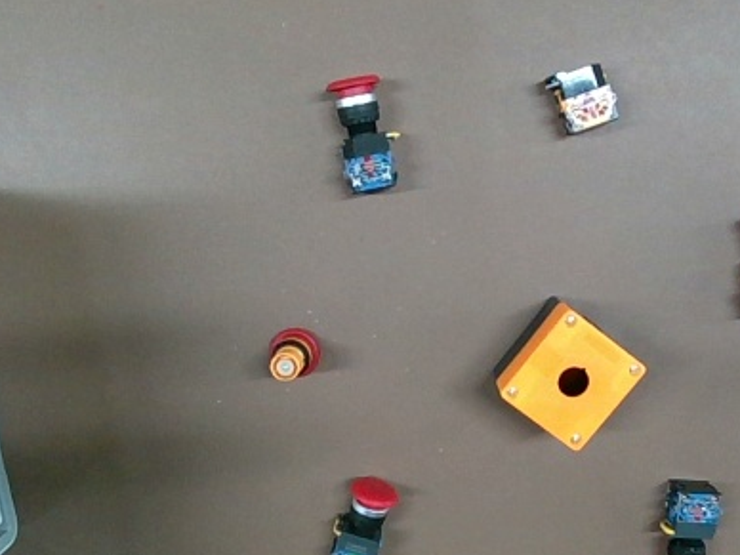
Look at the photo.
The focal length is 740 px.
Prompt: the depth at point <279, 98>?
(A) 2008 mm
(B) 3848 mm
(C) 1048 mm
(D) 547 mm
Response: (D) 547 mm

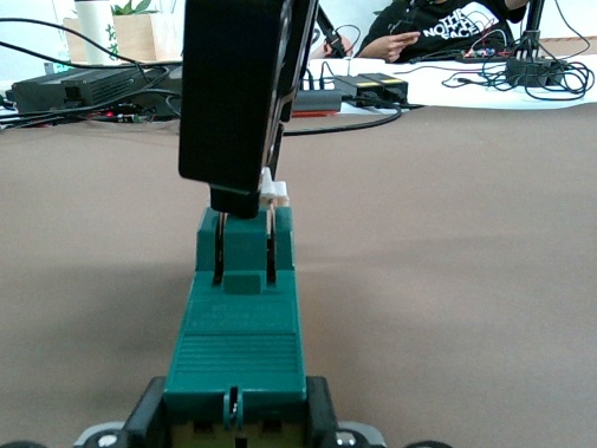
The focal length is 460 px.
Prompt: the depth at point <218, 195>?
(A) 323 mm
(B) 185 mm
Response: (B) 185 mm

